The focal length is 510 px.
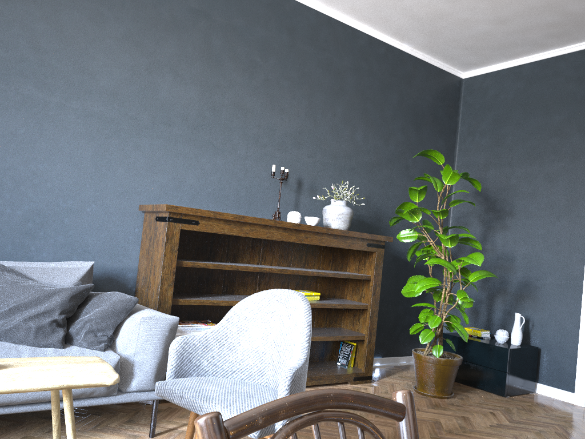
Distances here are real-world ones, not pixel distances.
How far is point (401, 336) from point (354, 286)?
0.96 meters

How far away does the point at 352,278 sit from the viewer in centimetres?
391

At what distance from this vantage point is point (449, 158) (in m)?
5.20

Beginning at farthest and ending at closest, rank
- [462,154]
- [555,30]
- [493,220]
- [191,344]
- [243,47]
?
1. [462,154]
2. [493,220]
3. [555,30]
4. [243,47]
5. [191,344]

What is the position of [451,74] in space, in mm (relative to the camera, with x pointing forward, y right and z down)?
(5172, 1619, -1567)

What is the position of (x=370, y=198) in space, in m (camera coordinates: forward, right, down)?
(4.55, 0.70, -0.27)

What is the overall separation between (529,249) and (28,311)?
3.98 meters

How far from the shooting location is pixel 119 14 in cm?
321

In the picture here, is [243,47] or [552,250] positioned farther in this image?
[552,250]

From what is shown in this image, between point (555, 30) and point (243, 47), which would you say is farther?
point (555, 30)

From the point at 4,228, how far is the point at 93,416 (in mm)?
1160

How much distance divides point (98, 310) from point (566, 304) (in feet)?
12.0

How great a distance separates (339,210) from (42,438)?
2422 mm

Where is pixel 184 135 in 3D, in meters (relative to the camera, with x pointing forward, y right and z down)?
(3.49, -0.74, -0.63)

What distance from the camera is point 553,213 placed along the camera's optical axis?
4.38 metres

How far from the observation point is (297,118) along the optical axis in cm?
405

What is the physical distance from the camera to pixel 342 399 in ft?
2.06

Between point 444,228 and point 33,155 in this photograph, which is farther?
point 444,228

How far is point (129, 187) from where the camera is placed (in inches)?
129

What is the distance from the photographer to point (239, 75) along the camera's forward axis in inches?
147

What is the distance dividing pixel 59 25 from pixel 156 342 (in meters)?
1.97

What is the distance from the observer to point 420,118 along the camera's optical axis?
4920mm

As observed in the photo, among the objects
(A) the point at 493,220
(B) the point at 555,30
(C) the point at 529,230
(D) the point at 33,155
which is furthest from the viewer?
(A) the point at 493,220
